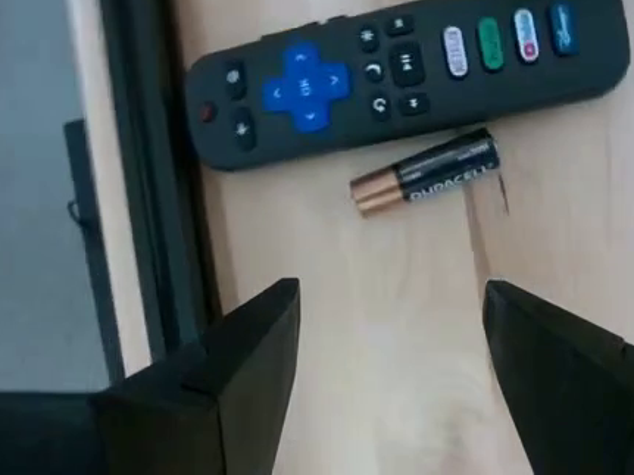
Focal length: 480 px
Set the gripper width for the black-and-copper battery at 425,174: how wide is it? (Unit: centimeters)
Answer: ~1.3 centimeters
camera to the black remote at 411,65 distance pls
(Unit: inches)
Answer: ~5.6 inches
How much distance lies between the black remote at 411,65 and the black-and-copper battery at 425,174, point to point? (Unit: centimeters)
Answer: ~3.4 centimeters
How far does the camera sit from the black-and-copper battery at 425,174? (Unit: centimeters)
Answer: ~15.1 centimeters
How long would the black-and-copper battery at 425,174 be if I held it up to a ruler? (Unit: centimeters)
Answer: ~4.8 centimeters
